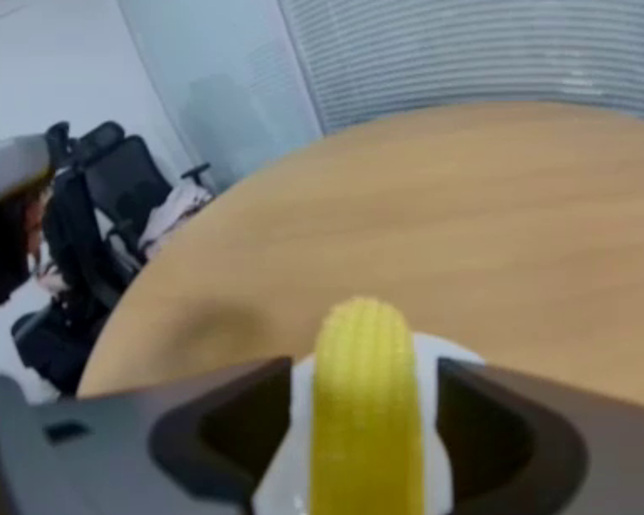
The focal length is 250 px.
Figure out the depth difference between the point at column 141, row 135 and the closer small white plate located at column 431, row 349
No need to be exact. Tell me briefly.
Roughly 1248 mm.

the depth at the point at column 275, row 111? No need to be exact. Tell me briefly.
Roughly 918 mm from the viewpoint.

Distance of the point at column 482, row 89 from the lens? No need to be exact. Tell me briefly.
482 mm, roughly.

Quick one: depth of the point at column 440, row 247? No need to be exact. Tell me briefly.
Maybe 188 mm.

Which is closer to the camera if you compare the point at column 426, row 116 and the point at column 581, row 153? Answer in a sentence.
The point at column 581, row 153 is closest.

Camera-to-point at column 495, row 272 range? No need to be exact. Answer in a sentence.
I'd estimate 151 mm.

